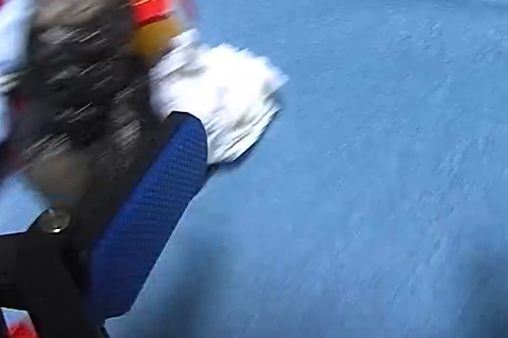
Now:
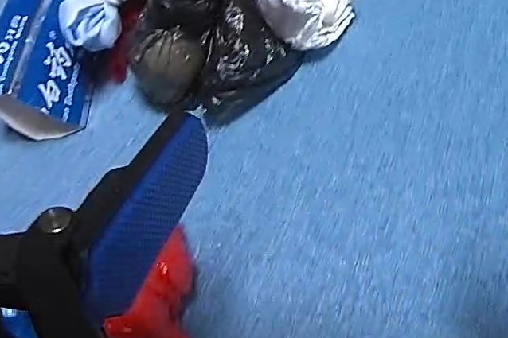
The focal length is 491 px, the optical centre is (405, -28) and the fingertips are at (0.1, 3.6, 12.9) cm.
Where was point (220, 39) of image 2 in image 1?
[107, 157]
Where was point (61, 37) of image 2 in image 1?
out of view
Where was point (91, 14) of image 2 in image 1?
out of view
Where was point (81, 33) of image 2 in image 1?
out of view
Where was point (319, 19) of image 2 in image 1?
[225, 130]
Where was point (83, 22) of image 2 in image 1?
out of view
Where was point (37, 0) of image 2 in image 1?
out of view
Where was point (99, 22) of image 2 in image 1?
out of view
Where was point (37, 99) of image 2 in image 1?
out of view
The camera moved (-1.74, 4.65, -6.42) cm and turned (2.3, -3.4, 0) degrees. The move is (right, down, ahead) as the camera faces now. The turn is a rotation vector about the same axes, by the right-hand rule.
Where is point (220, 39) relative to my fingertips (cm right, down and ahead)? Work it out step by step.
Match in image 1: (107, 157)
Lens distortion: too large to triangulate
Estimated depth ≈ 23.0 cm
Right of the camera ≈ -9.2 cm
Down from the camera ≈ 3.4 cm
Offset = (right, down, depth) - fingertips = (-9.2, 3.4, 23.0) - (0.1, 3.6, 12.9) = (-9.3, -0.2, 10.1) cm
If I closed now, would that point be between the fingertips? no
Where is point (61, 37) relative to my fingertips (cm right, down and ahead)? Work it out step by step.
Match in image 1: out of view, so can't triangulate
Estimated depth ≈ 23.5 cm
Right of the camera ≈ -20.3 cm
Down from the camera ≈ 3.9 cm
Offset = (right, down, depth) - fingertips = (-20.3, 3.9, 23.5) - (0.1, 3.6, 12.9) = (-20.4, 0.3, 10.6) cm
If I closed now, would that point be between the fingertips? no
